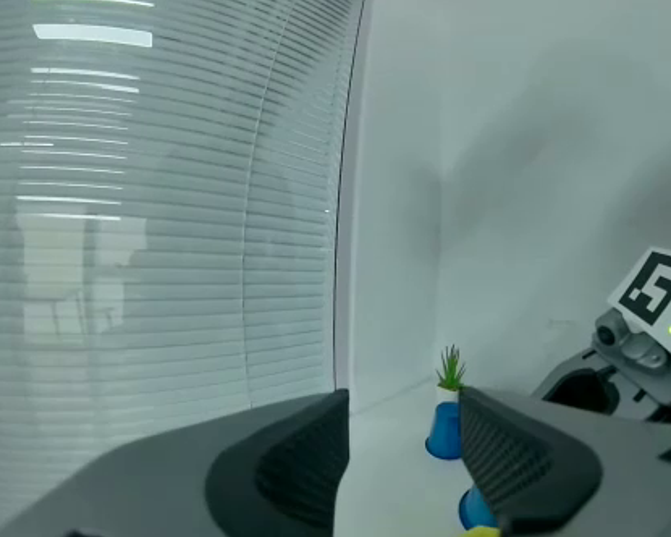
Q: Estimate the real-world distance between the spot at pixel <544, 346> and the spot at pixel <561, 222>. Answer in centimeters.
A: Around 25.8 centimeters, point to point.
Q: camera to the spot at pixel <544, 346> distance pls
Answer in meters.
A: Somewhere near 0.358 meters.
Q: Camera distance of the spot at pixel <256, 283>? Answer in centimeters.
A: Roughly 41.0 centimeters.
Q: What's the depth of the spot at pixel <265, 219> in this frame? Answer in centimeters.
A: 41.2 centimeters, roughly.
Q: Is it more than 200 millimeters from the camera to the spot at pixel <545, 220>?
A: Yes
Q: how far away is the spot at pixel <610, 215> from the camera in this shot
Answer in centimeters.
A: The camera is 25.2 centimeters from the spot at pixel <610, 215>.
